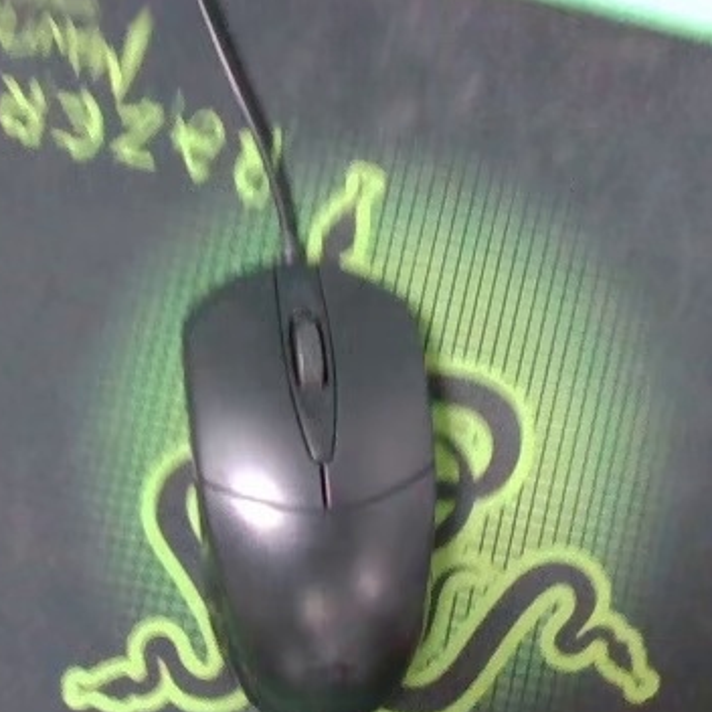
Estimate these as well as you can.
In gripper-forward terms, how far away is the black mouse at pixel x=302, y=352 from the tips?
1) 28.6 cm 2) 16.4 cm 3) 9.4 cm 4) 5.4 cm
2)
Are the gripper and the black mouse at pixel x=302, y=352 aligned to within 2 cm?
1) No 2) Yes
1)
